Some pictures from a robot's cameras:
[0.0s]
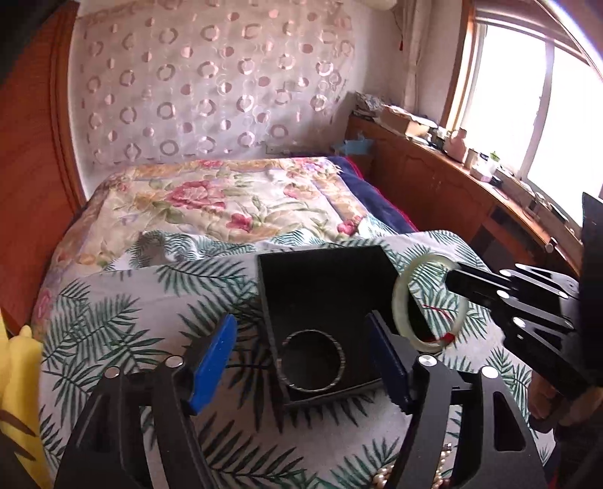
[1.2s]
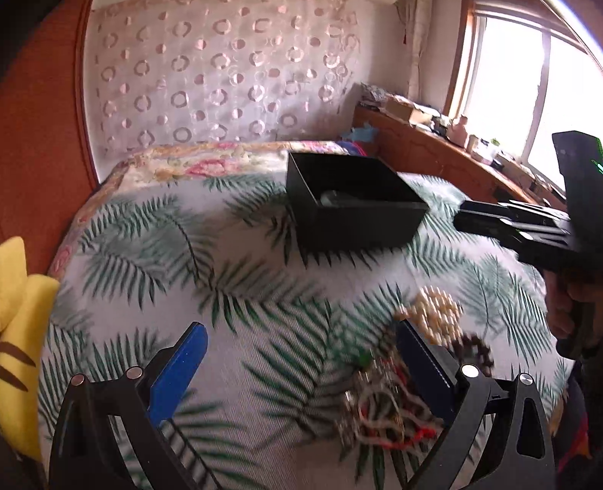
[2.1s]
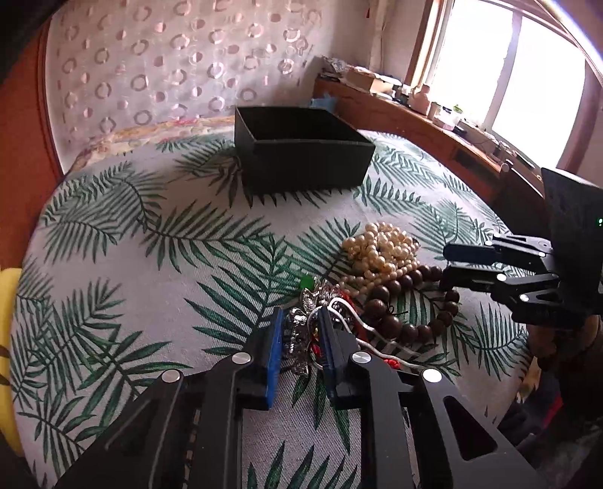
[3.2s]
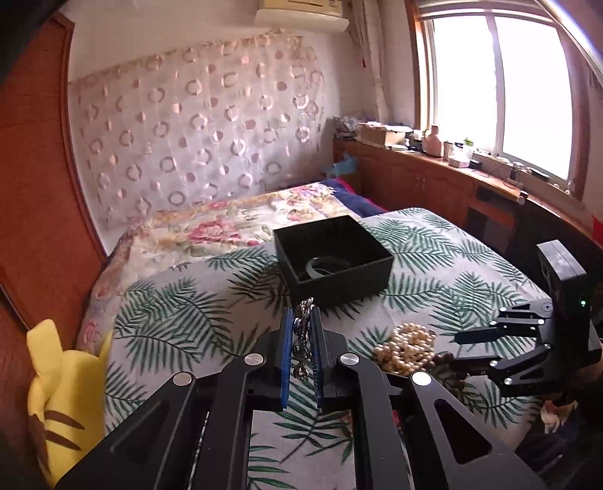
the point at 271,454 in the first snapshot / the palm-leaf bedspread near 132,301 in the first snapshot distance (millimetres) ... 207
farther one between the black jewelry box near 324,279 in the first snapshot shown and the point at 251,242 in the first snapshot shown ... point at 251,242 in the first snapshot shown
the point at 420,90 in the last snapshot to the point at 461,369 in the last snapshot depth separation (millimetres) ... 1247
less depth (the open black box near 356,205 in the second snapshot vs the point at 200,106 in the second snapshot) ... open black box near 356,205 in the second snapshot
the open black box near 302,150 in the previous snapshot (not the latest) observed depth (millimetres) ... 192
